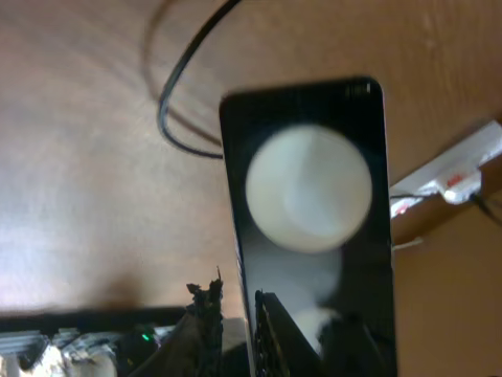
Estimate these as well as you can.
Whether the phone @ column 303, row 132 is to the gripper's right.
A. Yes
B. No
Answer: A
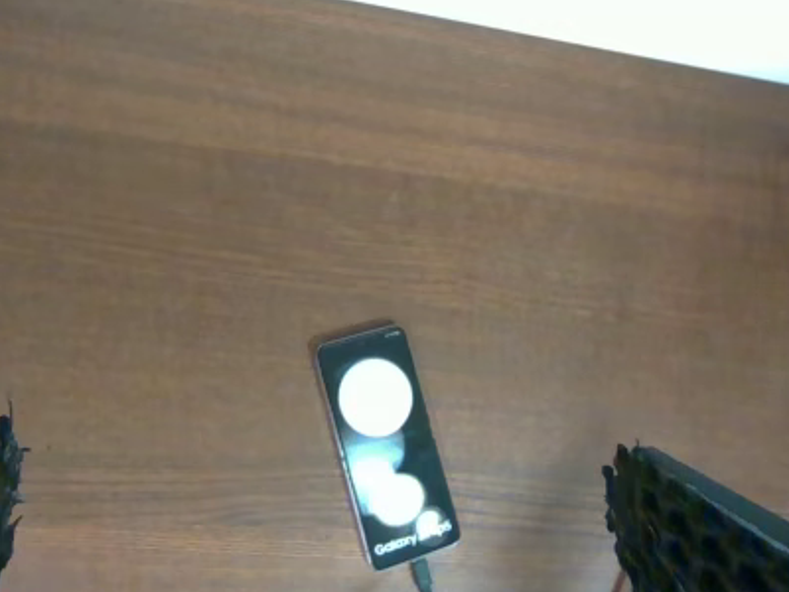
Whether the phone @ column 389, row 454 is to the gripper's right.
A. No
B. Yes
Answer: B
